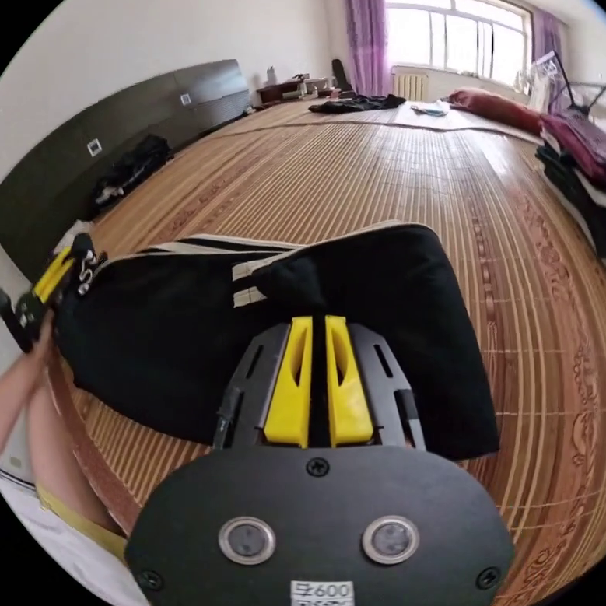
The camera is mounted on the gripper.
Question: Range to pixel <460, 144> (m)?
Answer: Around 0.400 metres.

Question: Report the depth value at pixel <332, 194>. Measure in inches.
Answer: About 13.5 inches.

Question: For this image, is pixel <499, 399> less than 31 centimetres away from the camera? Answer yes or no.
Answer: yes

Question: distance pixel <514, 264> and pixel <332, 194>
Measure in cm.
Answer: Around 29.8 centimetres.

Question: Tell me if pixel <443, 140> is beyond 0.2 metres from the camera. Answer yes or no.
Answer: yes

